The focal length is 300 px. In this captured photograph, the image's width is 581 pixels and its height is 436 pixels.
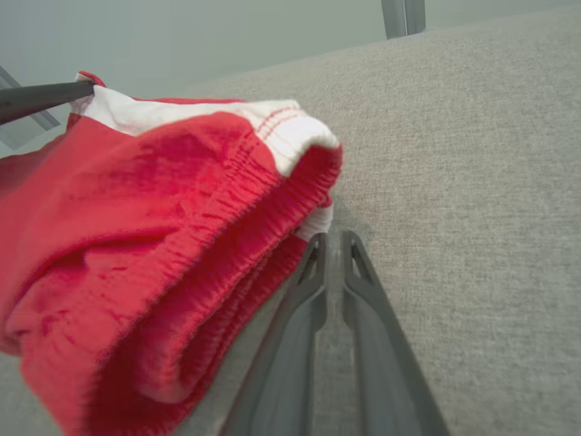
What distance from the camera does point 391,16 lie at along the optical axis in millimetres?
485

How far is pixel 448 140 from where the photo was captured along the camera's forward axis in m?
0.13

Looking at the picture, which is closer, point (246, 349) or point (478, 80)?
point (246, 349)

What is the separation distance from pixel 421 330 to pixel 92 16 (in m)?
0.83

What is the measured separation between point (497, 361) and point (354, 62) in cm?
22.5

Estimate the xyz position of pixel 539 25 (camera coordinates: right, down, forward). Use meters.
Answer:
(0.165, -0.129, 0.173)

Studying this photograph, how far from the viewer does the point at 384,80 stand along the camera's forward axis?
0.19 metres

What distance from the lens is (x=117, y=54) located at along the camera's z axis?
679 mm

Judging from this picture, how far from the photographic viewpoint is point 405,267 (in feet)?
0.33

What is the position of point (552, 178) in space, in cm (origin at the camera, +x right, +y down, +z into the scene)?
(9.7, -1.5, 9.9)

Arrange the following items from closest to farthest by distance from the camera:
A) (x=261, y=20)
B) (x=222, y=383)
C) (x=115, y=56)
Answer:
(x=222, y=383) < (x=261, y=20) < (x=115, y=56)

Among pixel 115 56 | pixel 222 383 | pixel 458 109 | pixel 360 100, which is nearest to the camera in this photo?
pixel 222 383

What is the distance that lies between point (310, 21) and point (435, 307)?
0.58 metres

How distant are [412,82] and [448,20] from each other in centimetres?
43.2

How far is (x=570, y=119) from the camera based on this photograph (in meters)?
0.11

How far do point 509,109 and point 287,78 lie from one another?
0.575ft

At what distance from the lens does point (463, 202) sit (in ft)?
0.35

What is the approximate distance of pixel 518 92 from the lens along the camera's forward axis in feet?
0.44

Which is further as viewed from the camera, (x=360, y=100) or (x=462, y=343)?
(x=360, y=100)

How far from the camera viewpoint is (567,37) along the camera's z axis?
15.3 centimetres

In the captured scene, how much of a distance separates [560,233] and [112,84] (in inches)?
35.26

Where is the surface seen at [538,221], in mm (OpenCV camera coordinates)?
(85, 1, 92)
